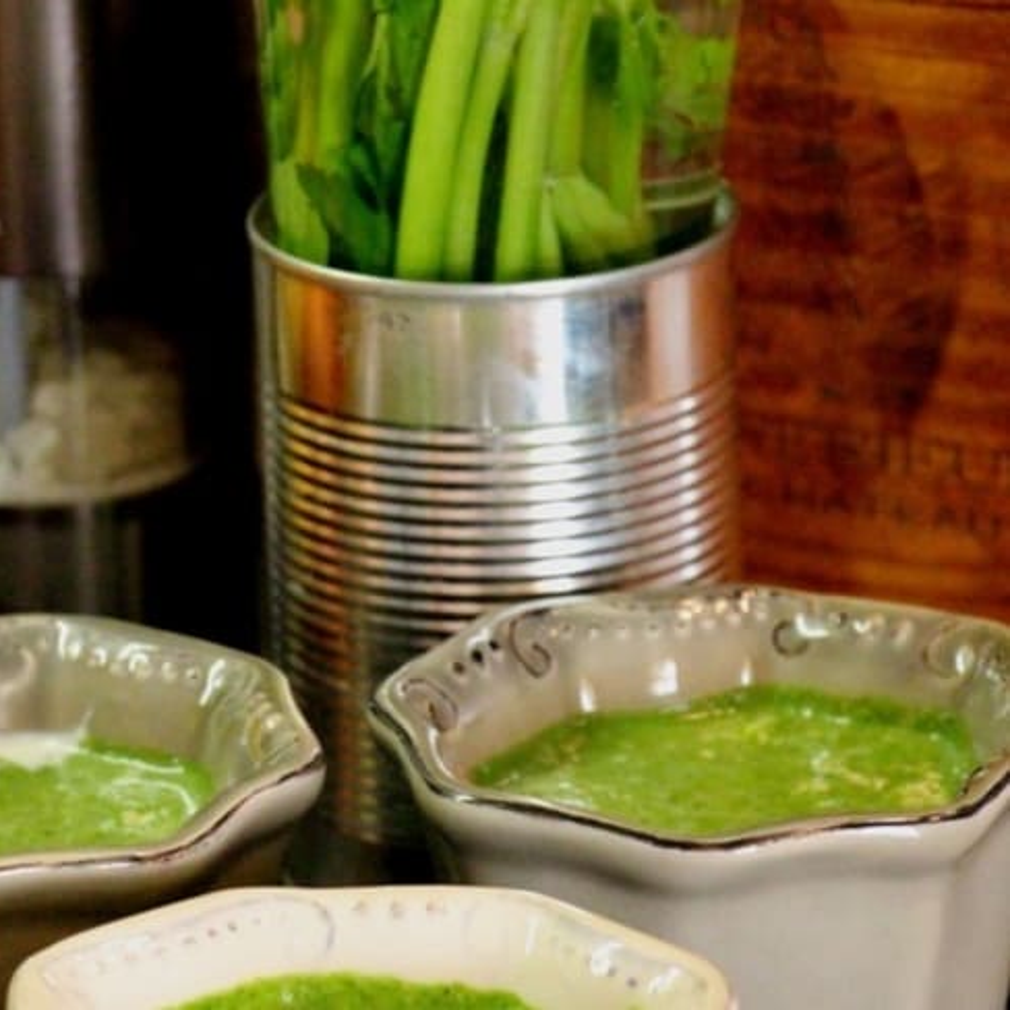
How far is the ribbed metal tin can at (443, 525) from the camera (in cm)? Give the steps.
Edges: (379, 276), (379, 881)
Real size: about 9.2 cm
Size in the image = 881 - 276 = 605 px
Focal length: about 4220 px
Distance from the camera = focal length * real size / size in the image = 4220 * 9.2 / 605 = 64.2 cm
